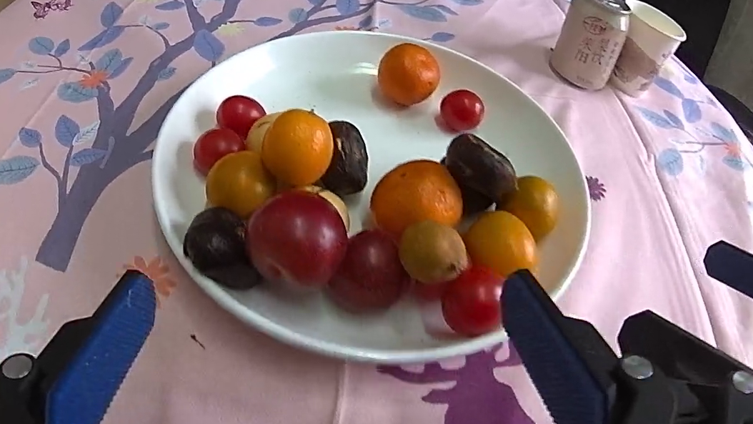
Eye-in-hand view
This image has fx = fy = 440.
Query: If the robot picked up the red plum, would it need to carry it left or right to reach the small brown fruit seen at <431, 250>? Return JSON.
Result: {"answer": "right"}
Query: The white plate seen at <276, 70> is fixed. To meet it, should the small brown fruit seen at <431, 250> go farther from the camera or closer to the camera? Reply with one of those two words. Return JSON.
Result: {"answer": "farther"}
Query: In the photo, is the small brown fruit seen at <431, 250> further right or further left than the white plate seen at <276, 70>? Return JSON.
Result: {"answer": "right"}
